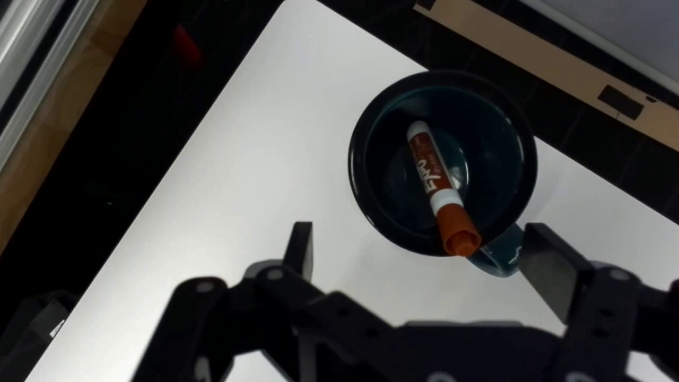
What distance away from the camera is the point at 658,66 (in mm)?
1011

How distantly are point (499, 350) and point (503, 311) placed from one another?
0.782ft

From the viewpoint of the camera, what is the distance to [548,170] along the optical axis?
1.007 ft

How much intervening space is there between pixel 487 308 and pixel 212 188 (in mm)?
233

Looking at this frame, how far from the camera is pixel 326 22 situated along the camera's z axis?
12.21 inches

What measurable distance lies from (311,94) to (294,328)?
239 mm

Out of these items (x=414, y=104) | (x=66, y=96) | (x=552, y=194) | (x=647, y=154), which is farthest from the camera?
(x=647, y=154)

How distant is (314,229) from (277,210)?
1.28 inches

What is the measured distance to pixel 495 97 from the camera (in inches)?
8.56

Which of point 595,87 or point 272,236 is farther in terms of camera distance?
point 595,87

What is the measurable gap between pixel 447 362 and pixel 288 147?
0.248 meters

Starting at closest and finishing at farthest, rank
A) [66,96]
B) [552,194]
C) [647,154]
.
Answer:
[66,96] → [552,194] → [647,154]

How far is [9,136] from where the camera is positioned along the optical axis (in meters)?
0.244

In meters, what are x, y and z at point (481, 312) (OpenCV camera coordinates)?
(0.108, 0.092, 0.301)

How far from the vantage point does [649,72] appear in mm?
1049

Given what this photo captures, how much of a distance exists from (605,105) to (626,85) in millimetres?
80

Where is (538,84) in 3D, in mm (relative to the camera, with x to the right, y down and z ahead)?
(548, -303, 1084)

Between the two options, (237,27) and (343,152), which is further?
(237,27)

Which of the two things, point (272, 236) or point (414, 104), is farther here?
point (272, 236)

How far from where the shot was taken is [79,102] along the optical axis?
0.897 ft

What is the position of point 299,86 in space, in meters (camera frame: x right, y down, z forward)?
(-0.033, -0.084, 0.308)

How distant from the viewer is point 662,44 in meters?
0.948

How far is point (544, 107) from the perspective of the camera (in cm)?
108.0
